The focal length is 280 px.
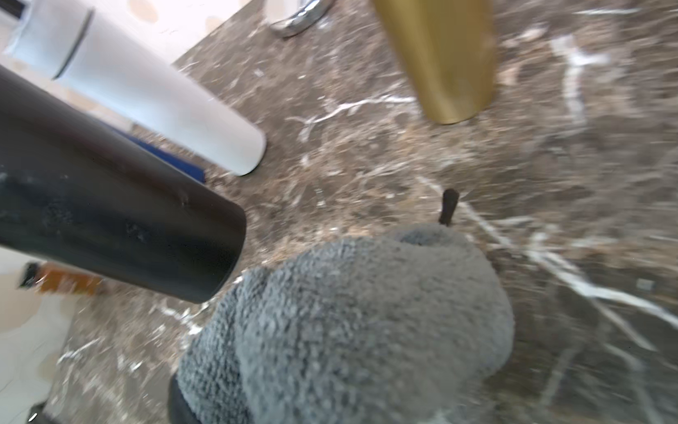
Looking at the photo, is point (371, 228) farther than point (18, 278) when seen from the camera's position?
No

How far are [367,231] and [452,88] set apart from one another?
122mm

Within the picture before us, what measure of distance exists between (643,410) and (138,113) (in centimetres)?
39.1

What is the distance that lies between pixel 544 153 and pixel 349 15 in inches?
10.74

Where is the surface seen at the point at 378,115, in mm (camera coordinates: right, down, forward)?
(38, -90, 274)

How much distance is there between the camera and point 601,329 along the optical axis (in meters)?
0.16

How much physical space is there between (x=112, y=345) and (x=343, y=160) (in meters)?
0.46

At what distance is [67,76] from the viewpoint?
0.659 feet

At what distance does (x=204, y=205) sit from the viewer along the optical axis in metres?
0.15

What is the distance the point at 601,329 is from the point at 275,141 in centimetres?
32.6

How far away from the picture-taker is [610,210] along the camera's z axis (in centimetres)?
17.0

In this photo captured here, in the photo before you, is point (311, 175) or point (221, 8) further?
point (221, 8)

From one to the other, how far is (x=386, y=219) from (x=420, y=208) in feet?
0.10

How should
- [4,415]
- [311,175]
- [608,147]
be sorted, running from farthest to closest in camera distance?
[4,415] → [311,175] → [608,147]

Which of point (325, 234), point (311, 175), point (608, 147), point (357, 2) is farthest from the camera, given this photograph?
point (357, 2)

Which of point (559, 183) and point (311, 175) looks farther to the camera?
point (311, 175)

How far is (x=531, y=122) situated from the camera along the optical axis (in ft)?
0.67

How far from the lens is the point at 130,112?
243mm

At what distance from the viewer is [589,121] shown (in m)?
0.19

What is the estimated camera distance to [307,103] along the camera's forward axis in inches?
13.22

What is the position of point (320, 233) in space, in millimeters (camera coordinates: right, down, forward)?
(-19, 19, 271)

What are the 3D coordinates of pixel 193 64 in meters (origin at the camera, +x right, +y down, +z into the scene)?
(-0.316, -0.298, 0.565)

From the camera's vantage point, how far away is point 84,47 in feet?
0.64
